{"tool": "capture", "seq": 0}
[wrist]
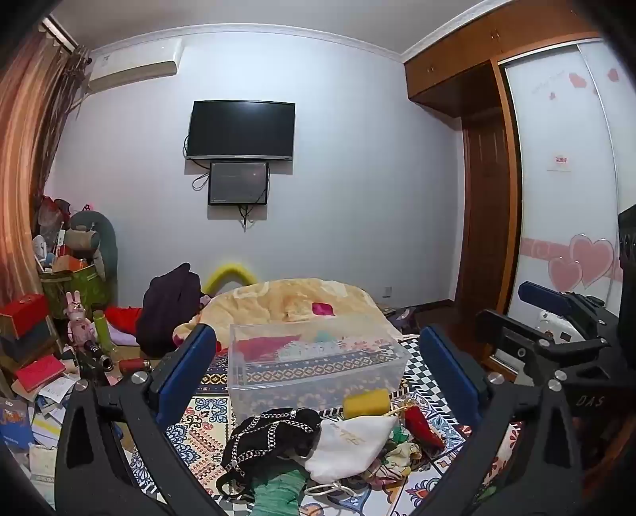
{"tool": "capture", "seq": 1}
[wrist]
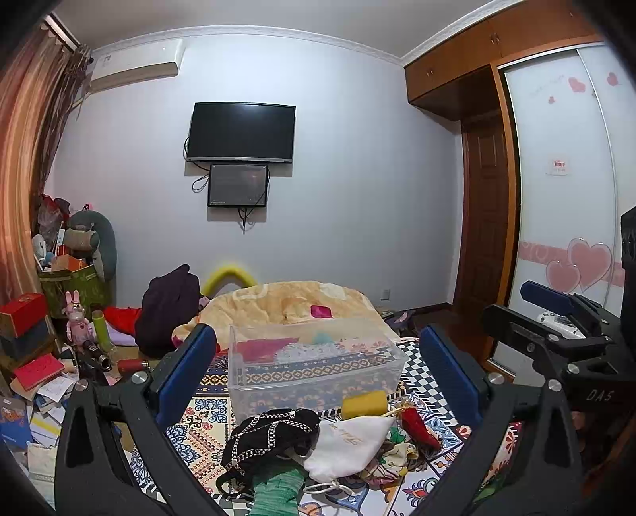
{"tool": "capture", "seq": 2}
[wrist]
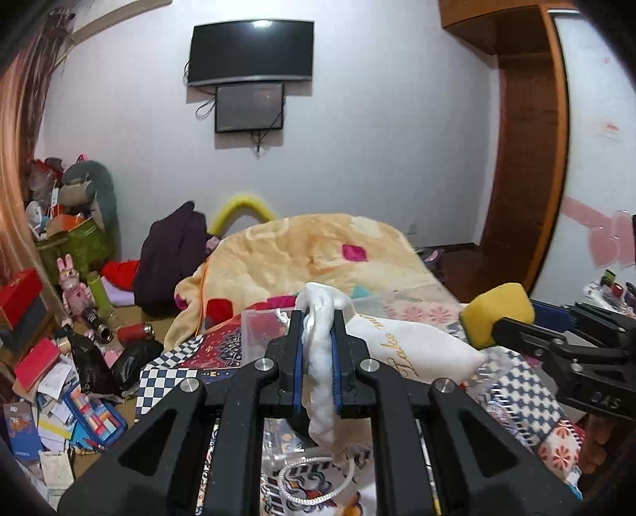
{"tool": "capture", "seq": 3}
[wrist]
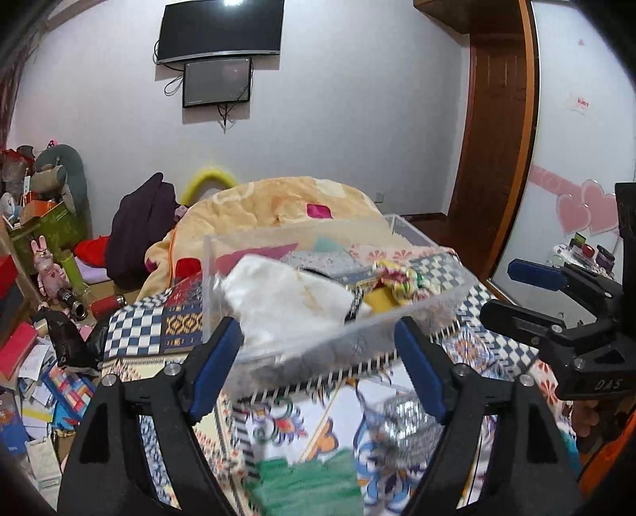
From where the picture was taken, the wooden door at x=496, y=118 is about 1.41 m away.
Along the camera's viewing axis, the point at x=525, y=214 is 0.98 m out.
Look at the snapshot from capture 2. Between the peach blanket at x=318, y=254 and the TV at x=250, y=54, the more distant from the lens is the TV.
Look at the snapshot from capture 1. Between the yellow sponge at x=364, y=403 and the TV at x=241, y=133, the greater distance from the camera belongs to the TV.
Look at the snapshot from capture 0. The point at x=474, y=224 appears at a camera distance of 2.02 m.
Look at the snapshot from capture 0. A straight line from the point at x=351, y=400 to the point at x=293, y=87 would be 1.95 m long.
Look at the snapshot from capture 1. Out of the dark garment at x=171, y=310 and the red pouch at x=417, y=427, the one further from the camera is the dark garment.
